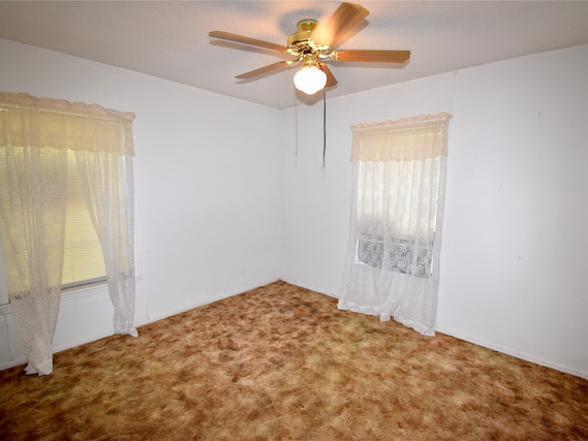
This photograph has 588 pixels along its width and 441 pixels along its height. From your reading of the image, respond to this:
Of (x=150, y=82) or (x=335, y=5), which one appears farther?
(x=150, y=82)

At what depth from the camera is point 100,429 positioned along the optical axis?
1926mm

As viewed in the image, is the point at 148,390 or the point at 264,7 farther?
the point at 148,390

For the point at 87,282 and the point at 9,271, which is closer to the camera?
the point at 9,271

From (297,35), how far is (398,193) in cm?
193

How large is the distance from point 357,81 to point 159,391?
328cm

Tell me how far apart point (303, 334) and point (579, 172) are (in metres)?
2.72

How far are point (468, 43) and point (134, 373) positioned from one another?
3649mm

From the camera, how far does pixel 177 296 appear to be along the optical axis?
11.5 feet

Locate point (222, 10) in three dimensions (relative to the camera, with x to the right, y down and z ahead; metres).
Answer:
(-0.43, -1.29, 1.87)

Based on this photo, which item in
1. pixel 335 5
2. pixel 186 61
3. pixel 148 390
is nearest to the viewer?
pixel 335 5

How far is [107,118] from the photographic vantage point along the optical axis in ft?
9.19

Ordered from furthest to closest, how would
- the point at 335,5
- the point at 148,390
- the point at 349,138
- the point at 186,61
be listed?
the point at 349,138 > the point at 186,61 > the point at 148,390 > the point at 335,5

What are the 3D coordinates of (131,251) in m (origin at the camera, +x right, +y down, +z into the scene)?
(-1.56, 0.30, 2.98)

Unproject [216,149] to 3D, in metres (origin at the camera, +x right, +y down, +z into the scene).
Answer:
(-0.94, -0.87, 3.73)

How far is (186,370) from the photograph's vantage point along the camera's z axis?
2503mm

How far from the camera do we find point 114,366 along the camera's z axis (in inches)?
101

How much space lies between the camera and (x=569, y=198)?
7.71 ft

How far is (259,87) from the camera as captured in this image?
336 cm

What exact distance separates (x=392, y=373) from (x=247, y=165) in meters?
2.93

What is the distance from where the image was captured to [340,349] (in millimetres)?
2796

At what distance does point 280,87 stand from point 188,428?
124 inches

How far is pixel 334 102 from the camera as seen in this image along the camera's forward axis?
3.77 metres
